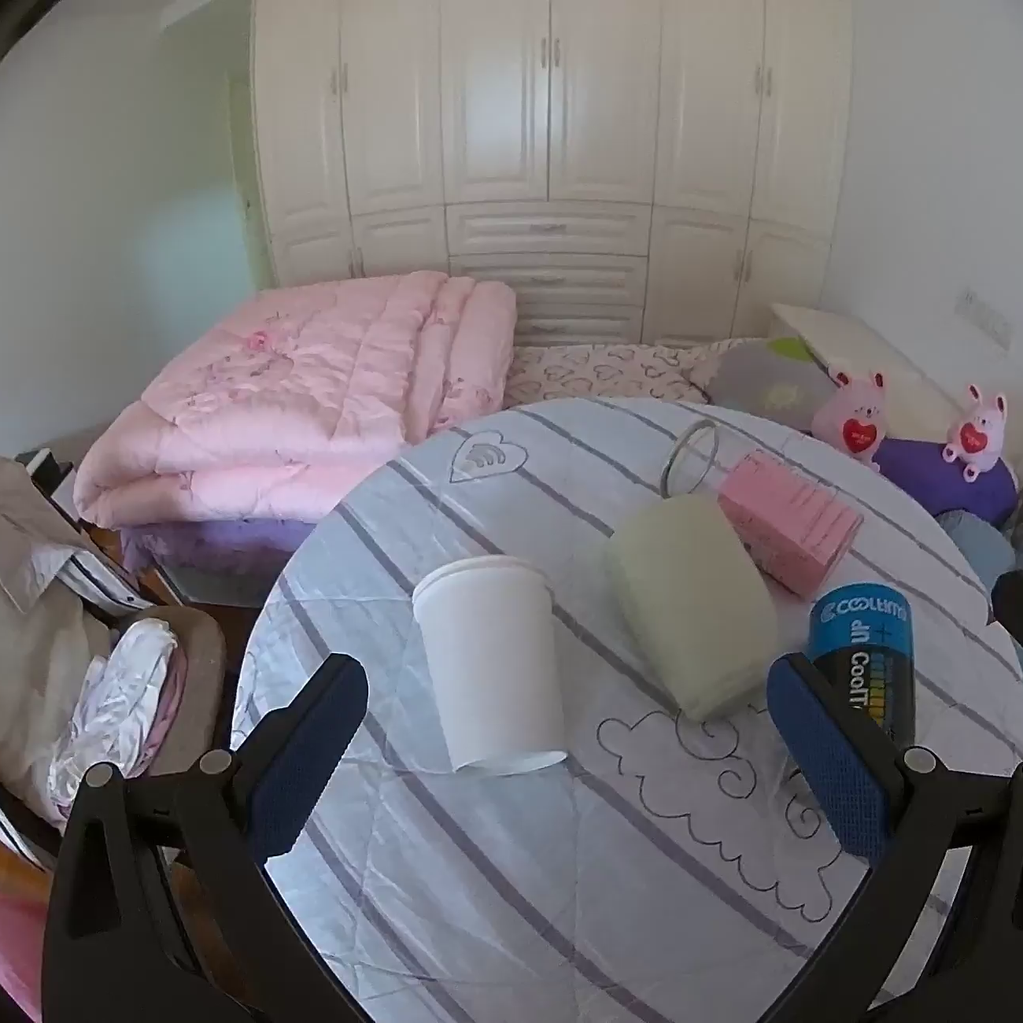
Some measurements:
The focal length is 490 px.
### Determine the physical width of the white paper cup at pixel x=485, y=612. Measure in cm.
5.9cm

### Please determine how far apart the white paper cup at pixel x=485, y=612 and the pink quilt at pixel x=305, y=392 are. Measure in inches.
31.1in

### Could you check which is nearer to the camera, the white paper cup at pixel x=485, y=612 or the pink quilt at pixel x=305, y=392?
the white paper cup

